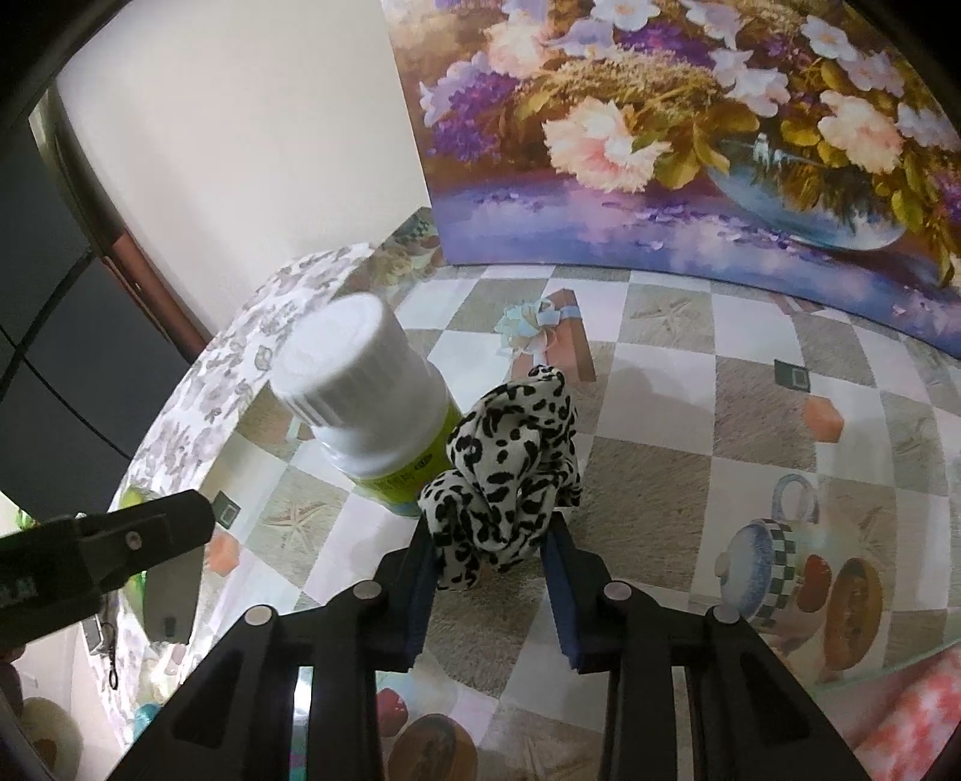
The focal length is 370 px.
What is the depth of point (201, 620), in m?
0.17
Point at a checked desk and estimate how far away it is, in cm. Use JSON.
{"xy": [691, 481], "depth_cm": 15.1}
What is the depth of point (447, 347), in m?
0.25
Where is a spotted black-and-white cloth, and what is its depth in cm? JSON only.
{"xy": [511, 469], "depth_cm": 10.4}
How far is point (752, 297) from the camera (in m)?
0.20
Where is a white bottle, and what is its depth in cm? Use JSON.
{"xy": [367, 409], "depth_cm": 11.4}
